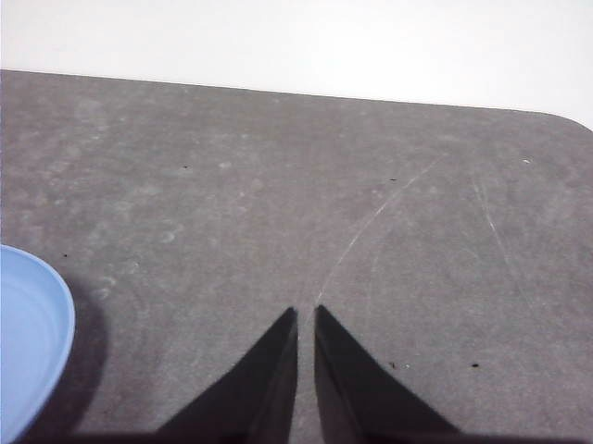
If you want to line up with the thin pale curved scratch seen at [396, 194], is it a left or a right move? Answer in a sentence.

The lateral correction needed for the thin pale curved scratch seen at [396, 194] is to the right.

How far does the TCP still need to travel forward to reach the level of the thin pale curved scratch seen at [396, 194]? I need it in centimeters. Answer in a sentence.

The approach-axis offset between the TCP and the thin pale curved scratch seen at [396, 194] is 31.6 cm.

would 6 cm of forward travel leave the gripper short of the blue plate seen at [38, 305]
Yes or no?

Yes

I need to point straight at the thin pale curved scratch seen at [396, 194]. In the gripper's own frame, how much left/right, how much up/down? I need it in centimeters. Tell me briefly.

Move 9.7 cm right and 6.2 cm down.

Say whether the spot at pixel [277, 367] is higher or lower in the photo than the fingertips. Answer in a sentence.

The spot at pixel [277, 367] is lower in the photo.

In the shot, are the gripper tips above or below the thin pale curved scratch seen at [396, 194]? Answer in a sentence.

The gripper tips appear below the thin pale curved scratch seen at [396, 194] in the shot.

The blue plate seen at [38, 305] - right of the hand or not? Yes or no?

No

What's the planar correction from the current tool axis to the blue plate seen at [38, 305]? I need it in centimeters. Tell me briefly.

The gripper should go 16.2 cm left and 6.9 cm down.

